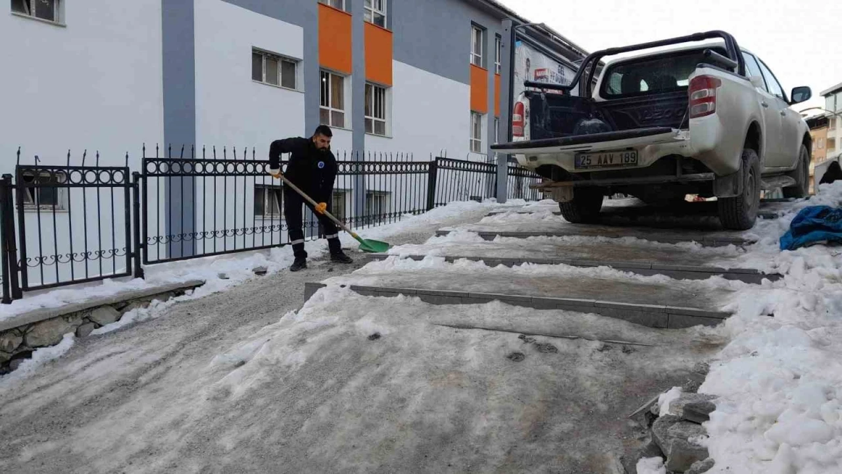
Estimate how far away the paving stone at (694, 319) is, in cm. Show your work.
Edges: (667, 319), (729, 315)
Real size ≈ 38.7 cm
Size in pixels = √((729 - 667)² + (319 - 315)²) = 62 px
Focal length ≈ 610 px
Distance = focal length × real size / size in pixels = 610 × 38.7 / 62 = 380.8 cm
